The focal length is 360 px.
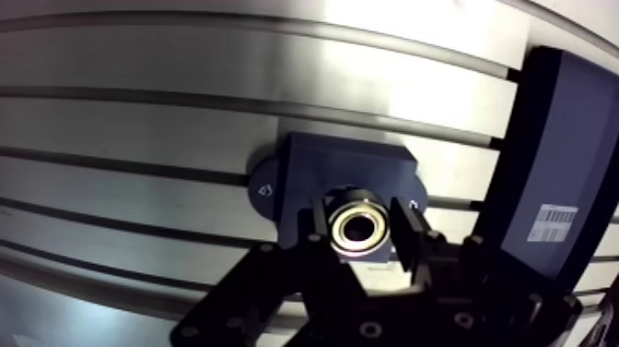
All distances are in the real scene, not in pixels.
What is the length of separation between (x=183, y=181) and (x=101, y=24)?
12.0 centimetres

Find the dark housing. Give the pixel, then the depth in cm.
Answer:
[341, 166], 19.7 cm

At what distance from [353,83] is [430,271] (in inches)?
5.08

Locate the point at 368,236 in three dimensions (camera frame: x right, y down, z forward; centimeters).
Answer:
(3.8, 3.1, 18.0)

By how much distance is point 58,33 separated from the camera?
0.181m

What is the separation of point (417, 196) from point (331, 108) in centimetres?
8.2

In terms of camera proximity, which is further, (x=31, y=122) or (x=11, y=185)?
(x=11, y=185)

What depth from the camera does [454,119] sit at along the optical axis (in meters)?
0.211

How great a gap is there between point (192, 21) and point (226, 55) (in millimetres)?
31

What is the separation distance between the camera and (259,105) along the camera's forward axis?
0.214 m

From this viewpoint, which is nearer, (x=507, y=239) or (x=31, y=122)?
(x=31, y=122)

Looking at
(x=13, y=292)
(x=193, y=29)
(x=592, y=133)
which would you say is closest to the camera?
(x=193, y=29)

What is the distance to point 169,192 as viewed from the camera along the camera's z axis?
0.231 metres

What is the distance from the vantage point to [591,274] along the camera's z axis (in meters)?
0.283

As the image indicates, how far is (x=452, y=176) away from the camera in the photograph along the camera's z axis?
0.229 meters

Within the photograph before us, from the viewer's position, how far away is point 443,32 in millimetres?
187

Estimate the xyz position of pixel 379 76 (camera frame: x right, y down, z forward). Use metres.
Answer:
(0.050, -0.060, 0.200)

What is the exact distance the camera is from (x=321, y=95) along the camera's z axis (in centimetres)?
20.5
